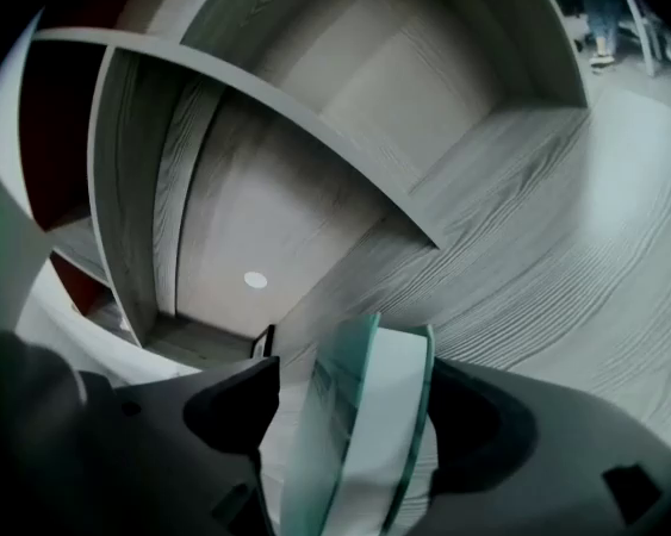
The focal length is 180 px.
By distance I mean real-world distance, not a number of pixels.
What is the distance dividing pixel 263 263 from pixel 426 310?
0.954 feet

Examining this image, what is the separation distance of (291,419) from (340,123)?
0.447 m

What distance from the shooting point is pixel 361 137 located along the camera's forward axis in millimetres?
206

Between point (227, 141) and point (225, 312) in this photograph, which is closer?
point (227, 141)

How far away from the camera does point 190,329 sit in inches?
17.44

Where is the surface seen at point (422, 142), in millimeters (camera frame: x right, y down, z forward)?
(118, -178, 206)

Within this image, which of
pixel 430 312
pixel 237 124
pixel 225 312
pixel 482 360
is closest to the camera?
pixel 482 360

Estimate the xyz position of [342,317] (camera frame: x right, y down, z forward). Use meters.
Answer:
(0.010, 0.072, 0.254)

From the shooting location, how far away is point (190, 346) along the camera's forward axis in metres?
0.421

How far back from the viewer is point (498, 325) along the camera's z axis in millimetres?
96

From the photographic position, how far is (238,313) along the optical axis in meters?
0.442

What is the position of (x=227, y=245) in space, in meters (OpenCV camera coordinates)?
(-0.196, -0.040, 0.302)

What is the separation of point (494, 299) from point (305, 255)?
28.5 centimetres

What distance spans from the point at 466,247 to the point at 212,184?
13.09 inches

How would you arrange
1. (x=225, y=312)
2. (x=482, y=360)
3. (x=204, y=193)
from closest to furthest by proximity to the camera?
(x=482, y=360)
(x=204, y=193)
(x=225, y=312)

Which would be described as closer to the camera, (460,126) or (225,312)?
(460,126)

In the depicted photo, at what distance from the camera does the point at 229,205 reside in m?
0.254

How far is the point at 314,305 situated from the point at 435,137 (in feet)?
1.136

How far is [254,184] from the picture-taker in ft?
0.778

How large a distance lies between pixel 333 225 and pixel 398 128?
0.172 meters

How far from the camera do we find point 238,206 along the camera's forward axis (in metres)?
0.257

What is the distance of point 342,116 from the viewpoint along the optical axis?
0.187 metres

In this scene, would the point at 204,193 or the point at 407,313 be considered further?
the point at 204,193
